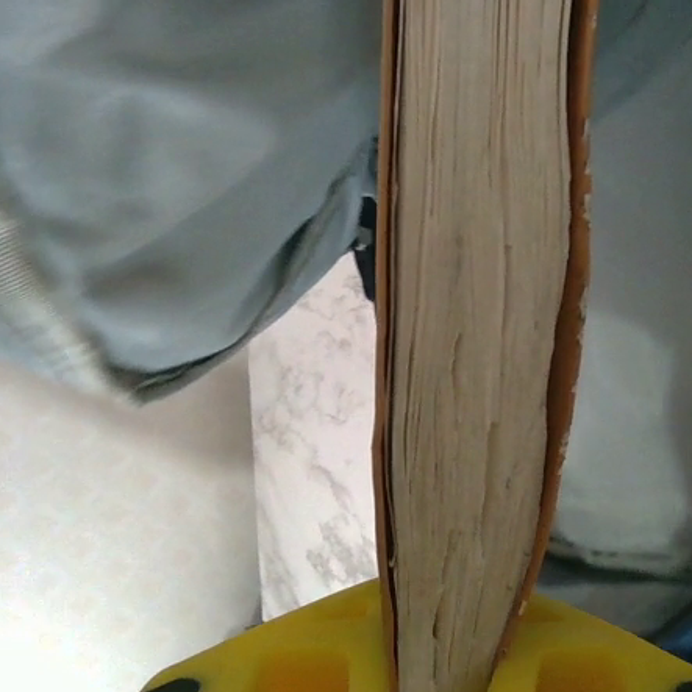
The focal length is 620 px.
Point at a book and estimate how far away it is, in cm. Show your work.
Pixel: (485, 180)
Edge pixels: (377, 372), (576, 376)
Size in pixels = sqrt((576 - 377)^2 + (376 - 372)^2) = 199 px
True size: about 1.8 cm
Distance = focal length * true size / size in pixels = 620 * 1.8 / 199 = 5.6 cm
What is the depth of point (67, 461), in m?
0.705
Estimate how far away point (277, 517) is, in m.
0.696
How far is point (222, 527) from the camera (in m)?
0.801
